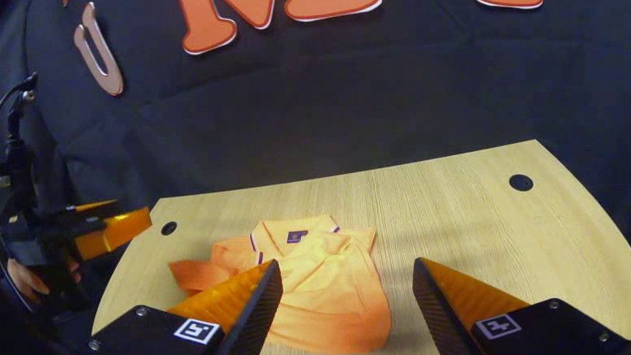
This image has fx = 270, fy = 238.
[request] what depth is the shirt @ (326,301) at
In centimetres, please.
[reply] About 33 centimetres.
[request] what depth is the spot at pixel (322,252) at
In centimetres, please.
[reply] About 41 centimetres.
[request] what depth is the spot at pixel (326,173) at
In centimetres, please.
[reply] About 61 centimetres.
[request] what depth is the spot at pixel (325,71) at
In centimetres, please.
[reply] About 41 centimetres.
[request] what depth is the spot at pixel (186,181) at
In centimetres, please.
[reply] About 68 centimetres.
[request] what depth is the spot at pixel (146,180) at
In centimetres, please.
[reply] About 71 centimetres.
